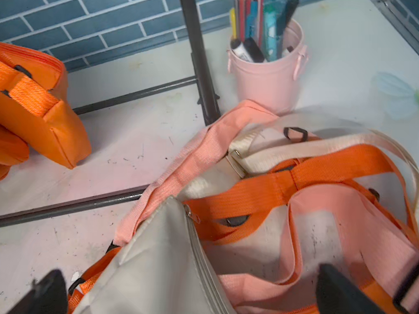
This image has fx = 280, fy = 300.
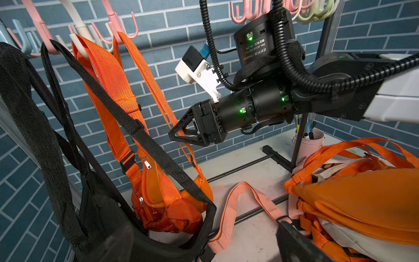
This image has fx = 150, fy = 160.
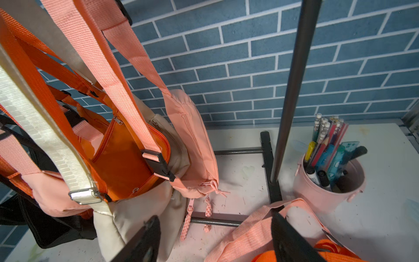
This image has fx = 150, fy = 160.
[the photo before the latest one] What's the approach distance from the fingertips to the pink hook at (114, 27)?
21.8cm
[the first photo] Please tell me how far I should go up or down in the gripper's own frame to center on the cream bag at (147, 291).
down 11.3cm
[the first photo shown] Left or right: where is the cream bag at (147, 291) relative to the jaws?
left
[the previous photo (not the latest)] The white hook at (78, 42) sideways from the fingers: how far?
left 18.4cm
